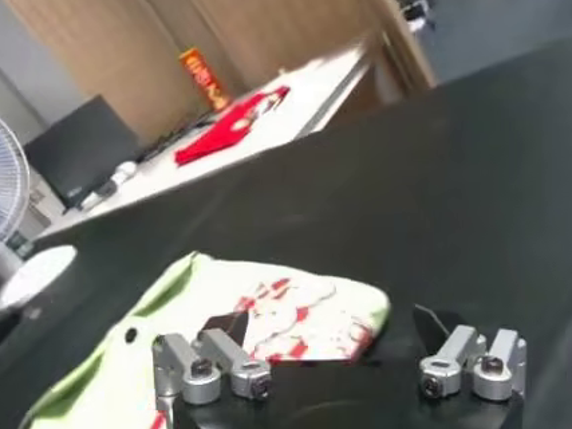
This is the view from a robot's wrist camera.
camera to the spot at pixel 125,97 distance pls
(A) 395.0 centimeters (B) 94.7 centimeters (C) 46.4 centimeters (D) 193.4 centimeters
(D)
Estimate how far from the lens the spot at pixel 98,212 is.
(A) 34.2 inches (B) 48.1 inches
(B)
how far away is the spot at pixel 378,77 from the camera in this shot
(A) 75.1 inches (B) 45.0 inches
(B)
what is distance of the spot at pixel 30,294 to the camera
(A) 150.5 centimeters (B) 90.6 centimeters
(B)
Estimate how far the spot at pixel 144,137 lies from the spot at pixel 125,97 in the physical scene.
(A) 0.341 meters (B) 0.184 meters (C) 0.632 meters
(B)
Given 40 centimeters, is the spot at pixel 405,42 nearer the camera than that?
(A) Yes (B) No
(B)
